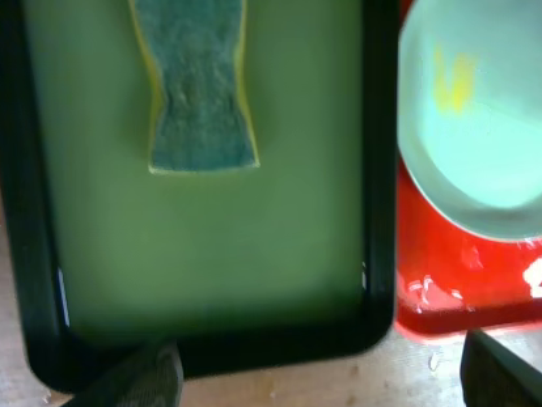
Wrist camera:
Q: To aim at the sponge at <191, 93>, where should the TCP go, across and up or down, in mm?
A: Move 64 millimetres left and 30 millimetres up.
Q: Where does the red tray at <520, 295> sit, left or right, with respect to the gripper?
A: Looks like right.
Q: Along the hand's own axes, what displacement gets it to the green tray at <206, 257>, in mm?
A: Go 68 millimetres left, 63 millimetres down and 137 millimetres forward.
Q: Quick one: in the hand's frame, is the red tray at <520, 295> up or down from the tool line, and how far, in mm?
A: For the arm to point straight at the red tray at <520, 295>, its up/down shift in the gripper frame is 122 millimetres down.
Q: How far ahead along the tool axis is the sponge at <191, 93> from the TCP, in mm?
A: Around 139 millimetres forward.
